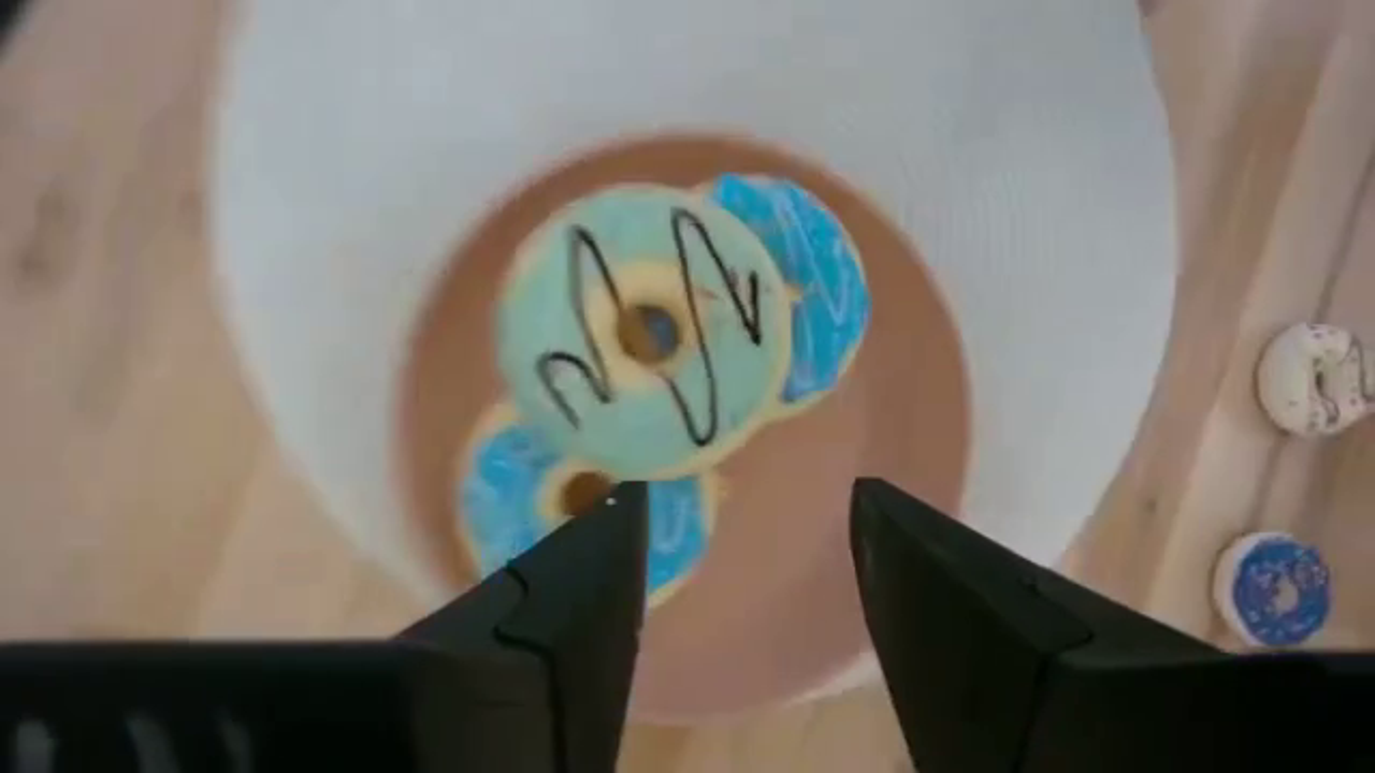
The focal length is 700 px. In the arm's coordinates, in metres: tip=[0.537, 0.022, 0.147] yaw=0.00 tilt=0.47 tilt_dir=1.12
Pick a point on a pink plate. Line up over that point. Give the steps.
Pink plate: pixel (800, 533)
Going straight down, the gripper lands at: (667, 486)
Gap right in the picture: about 0.058 m
Gap up in the picture: about -0.021 m
Picture right, in the arm's axes = (cos(yaw), sin(yaw)) = (cos(0.00), sin(0.00)) = (1.000, 0.000)
Picture up, in the arm's axes = (-sin(yaw), cos(yaw)) = (0.000, 1.000)
Move = gap right * picture right + gap up * picture up = 0.058 * (1.000, 0.000) + (-0.021) * (0.000, 1.000) = (0.058, -0.021) m
Target = tip + move = (0.537, 0.022) + (0.058, -0.021) = (0.595, 0.001) m
Length of the move = sqrt(0.058^2 + (-0.021)^2) = 0.062 m
Lined up to begin with (within 0.02 m)? 0.062 >= 0.02, so no
